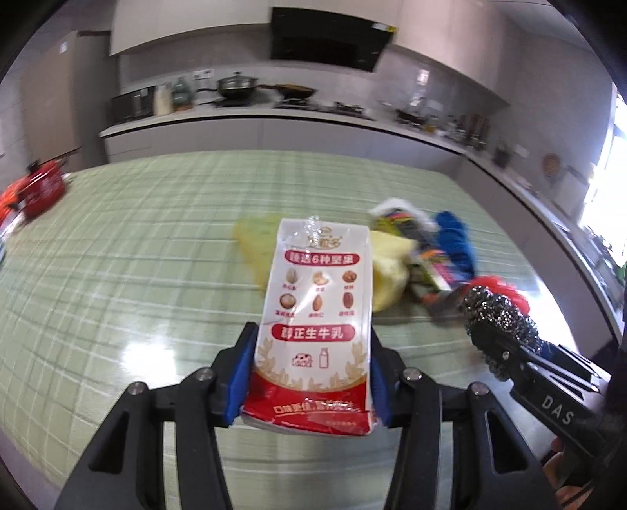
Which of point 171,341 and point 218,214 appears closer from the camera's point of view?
point 171,341

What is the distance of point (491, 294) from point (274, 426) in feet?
0.495

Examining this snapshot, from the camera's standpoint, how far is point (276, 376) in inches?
3.41

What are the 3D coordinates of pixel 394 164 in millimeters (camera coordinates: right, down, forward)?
(229, -266, 553)

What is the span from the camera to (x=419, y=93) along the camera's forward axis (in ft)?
5.089

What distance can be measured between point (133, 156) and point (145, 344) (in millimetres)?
1864

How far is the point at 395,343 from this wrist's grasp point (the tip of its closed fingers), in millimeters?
111

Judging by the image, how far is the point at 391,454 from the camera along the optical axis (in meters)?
0.127

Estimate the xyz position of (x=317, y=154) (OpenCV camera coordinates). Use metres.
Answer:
(0.027, -0.265, 0.522)

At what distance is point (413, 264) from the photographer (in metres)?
0.216

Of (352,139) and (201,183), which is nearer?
(201,183)

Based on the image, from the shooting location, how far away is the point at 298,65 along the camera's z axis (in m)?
1.408

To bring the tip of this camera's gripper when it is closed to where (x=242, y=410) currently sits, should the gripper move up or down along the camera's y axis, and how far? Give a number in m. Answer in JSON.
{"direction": "down", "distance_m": 0.020}

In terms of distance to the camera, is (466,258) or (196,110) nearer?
(466,258)

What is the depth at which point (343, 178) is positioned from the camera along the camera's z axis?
0.437 meters

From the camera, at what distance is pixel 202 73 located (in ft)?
4.456

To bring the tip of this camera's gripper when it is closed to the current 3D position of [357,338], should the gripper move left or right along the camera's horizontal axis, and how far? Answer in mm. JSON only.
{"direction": "right", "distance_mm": 21}

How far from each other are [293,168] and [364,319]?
1.343 ft

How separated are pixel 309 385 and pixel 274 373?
0.58 inches

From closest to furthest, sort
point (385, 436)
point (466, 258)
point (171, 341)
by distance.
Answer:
point (385, 436)
point (171, 341)
point (466, 258)

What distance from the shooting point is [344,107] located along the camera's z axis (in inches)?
58.30

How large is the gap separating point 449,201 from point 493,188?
1327 mm

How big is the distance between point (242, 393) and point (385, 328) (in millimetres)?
164

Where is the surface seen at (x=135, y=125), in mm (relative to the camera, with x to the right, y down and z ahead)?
(-1217, -1008, 1158)

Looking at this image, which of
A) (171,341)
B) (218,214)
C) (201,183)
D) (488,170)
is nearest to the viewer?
(171,341)

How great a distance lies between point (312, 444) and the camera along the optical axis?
0.435ft

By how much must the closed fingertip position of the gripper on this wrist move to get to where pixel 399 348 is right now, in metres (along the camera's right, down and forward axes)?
(0.084, 0.039, 0.064)
